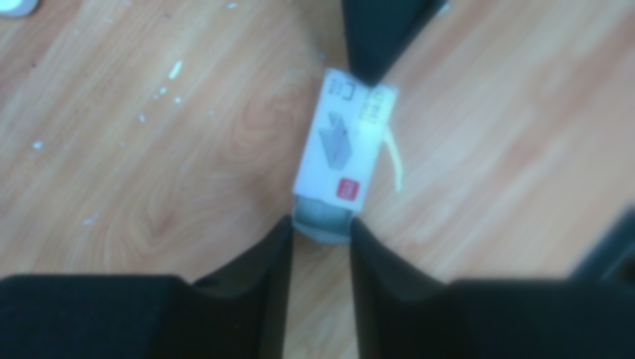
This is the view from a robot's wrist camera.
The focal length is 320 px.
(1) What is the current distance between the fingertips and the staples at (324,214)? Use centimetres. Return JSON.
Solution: {"value_cm": 1.0}
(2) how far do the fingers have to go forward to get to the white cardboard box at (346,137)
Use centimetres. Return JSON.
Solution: {"value_cm": 1.9}
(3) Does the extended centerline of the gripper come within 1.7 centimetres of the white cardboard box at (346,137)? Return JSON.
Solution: {"value": false}
